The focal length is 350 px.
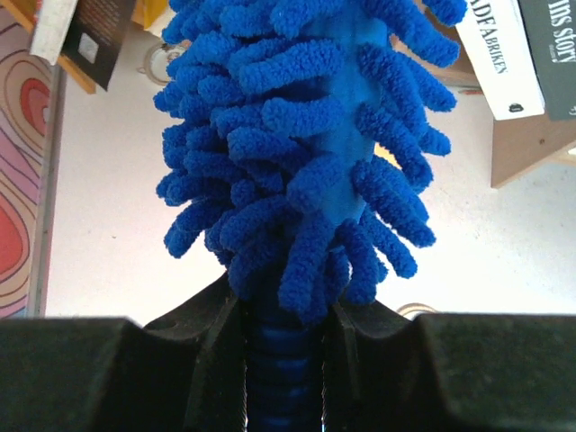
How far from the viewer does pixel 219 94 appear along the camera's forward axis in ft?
0.307

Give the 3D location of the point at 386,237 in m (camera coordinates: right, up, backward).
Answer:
(0.028, -0.006, -0.099)

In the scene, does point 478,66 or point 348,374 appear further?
point 478,66

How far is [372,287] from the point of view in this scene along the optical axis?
89 millimetres

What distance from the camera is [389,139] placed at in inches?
3.52

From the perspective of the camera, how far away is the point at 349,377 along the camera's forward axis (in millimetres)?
62

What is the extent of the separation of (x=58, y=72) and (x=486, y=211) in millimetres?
803

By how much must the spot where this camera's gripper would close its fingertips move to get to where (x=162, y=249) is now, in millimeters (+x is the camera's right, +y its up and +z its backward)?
(-192, -35, -396)

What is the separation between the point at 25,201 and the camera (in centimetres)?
57.8

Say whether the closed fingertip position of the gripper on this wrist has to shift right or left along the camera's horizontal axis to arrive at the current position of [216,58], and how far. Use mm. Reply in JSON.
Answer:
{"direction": "left", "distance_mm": 17}

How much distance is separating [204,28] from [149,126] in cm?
55.0

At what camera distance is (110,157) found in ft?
1.907

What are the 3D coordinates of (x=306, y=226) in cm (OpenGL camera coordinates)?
(0.5, -0.3, -9.0)

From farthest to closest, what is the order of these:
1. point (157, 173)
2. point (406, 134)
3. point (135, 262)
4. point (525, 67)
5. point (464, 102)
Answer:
1. point (464, 102)
2. point (157, 173)
3. point (135, 262)
4. point (525, 67)
5. point (406, 134)

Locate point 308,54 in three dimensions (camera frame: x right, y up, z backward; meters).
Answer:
(0.005, 0.037, -0.081)

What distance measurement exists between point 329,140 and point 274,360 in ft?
0.198

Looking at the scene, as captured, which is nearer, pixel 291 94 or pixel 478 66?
pixel 291 94

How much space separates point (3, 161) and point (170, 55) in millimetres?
317

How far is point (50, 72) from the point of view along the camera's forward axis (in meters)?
0.655

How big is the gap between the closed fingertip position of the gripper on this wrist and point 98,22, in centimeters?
44.1

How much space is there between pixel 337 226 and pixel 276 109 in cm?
3.4

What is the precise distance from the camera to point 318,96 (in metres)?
0.088

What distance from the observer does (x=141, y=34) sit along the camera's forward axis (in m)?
0.644

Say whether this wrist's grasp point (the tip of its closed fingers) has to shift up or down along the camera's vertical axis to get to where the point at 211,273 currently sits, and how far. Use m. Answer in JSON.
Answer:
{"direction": "down", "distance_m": 0.070}

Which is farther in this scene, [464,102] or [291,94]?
[464,102]

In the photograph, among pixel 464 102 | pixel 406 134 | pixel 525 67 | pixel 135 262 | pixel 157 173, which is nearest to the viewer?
pixel 406 134

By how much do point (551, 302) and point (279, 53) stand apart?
63.4 centimetres
